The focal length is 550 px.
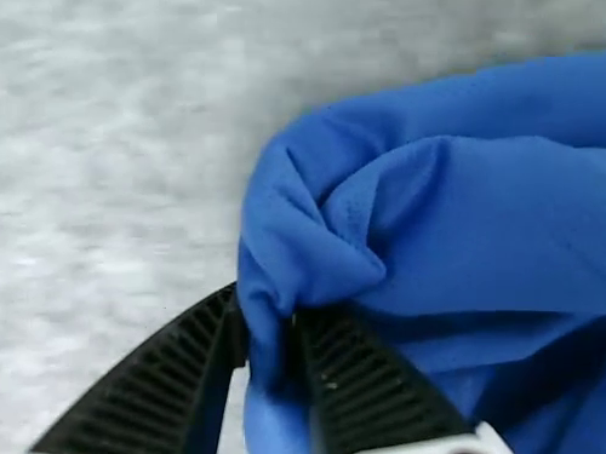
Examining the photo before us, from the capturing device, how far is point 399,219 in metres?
0.11

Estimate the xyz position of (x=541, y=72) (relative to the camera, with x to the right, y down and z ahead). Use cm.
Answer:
(4.5, -2.9, 10.4)

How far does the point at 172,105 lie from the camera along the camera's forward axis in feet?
0.38

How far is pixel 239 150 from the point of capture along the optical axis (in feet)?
0.40

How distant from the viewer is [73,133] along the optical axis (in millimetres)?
118

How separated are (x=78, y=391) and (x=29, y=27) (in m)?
0.09

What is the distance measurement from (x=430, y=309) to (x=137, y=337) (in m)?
0.07

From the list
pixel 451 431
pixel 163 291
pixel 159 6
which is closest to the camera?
pixel 451 431

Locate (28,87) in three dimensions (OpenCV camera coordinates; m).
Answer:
(-0.058, -0.029, 0.115)

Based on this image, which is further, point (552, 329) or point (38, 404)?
point (38, 404)

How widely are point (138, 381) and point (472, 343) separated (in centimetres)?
6.9

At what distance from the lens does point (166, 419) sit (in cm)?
8.7

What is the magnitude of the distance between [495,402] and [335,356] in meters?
0.05

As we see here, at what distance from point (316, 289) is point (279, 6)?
0.190ft

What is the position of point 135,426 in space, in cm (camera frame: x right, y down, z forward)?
(-2.6, 3.1, 8.6)

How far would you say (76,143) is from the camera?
0.391 feet

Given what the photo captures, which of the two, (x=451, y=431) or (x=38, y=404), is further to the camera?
(x=38, y=404)

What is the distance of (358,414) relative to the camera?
8.8cm

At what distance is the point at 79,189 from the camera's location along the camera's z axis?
4.84 inches

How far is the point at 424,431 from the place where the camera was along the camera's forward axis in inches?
3.33

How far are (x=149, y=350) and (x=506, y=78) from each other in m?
0.08

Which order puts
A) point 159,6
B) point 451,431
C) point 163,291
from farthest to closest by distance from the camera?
point 163,291
point 159,6
point 451,431

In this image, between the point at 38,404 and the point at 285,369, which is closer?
the point at 285,369
